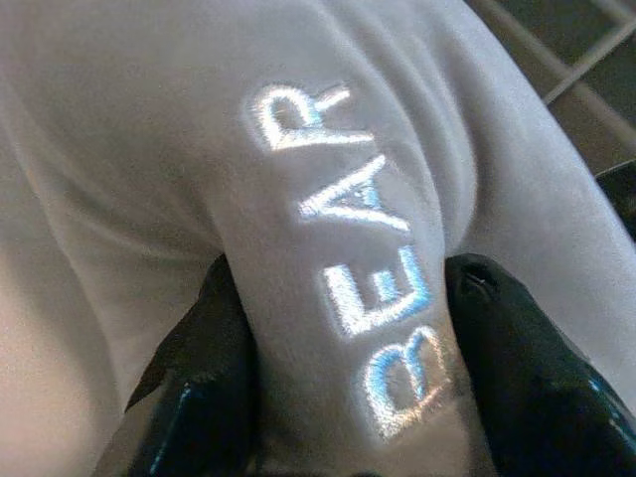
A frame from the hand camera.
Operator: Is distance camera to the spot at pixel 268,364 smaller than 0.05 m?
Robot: No.
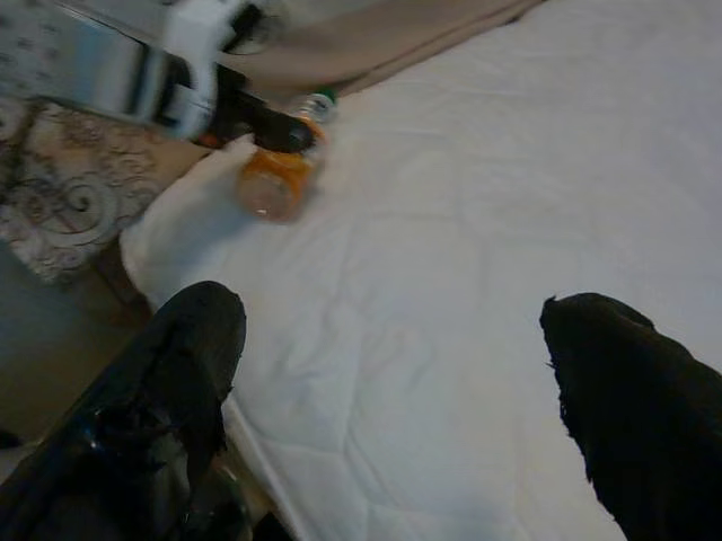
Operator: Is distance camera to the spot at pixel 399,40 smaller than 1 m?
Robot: Yes.
